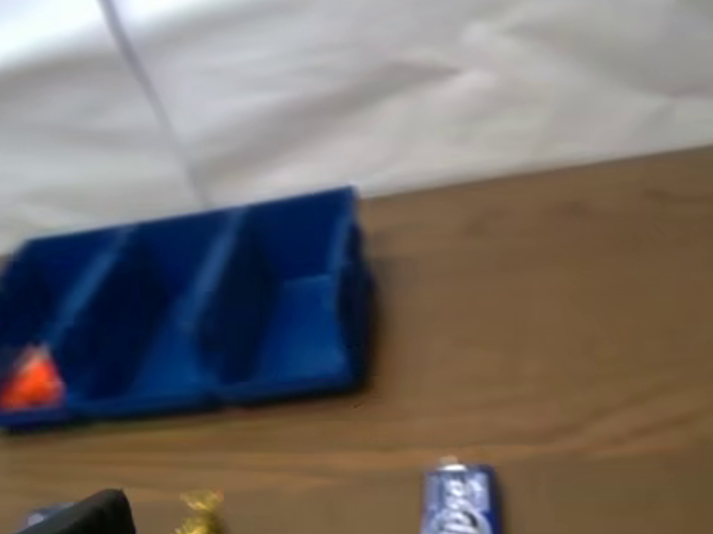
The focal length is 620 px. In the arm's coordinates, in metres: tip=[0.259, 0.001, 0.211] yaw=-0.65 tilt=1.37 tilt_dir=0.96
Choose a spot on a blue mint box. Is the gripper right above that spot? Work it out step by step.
Blue mint box: at (461, 521)
Spot straight below the gripper: below the image
Gap right in the image ≈ -0.024 m
Gap up in the image ≈ 0.112 m
Image right, in the arm's axes = (cos(yaw), sin(yaw)) = (cos(-0.65), sin(-0.65)) = (0.796, -0.605)
Image up, in the arm's axes = (-sin(yaw), cos(yaw)) = (0.605, 0.796)
Move = gap right · image right + gap up · image up = -0.024 · (0.796, -0.605) + 0.112 · (0.605, 0.796) = (0.049, 0.104) m
New position = tip + move = (0.259, 0.001) + (0.049, 0.104) = (0.308, 0.105) m
Distance to move = √(0.049² + 0.104²) = 0.115 m
Lined up (within 0.02 m)? 0.115 ≥ 0.02, so no
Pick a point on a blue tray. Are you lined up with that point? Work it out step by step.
Blue tray: at (194, 309)
Spot straight below the gripper: below the image
Gap right in the image ≈ -0.189 m
Gap up in the image ≈ 0.245 m
Image right, in the arm's axes = (cos(yaw), sin(yaw)) = (cos(-0.65), sin(-0.65)) = (0.796, -0.605)
Image up, in the arm's axes = (-sin(yaw), cos(yaw)) = (0.605, 0.796)
Move = gap right · image right + gap up · image up = -0.189 · (0.796, -0.605) + 0.245 · (0.605, 0.796) = (-0.002, 0.309) m
New position = tip + move = (0.259, 0.001) + (-0.002, 0.309) = (0.257, 0.310) m
Distance to move = √((-0.002)² + 0.309²) = 0.309 m
Lined up (within 0.02 m)? 0.309 ≥ 0.02, so no
